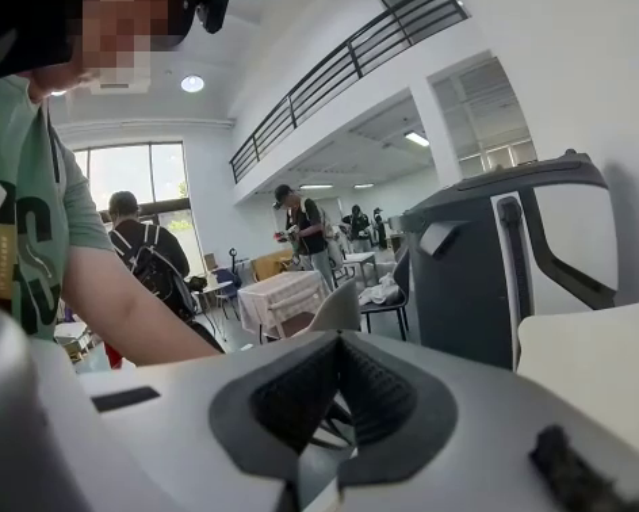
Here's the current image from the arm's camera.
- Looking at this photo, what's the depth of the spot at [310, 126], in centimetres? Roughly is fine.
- about 291 centimetres
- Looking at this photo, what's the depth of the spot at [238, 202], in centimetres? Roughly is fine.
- about 534 centimetres
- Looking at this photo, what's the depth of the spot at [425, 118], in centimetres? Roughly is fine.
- about 170 centimetres
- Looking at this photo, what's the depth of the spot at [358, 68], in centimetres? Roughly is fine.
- about 214 centimetres
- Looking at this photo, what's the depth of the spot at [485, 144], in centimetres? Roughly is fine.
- about 347 centimetres
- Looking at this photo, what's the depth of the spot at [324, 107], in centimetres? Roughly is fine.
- about 261 centimetres
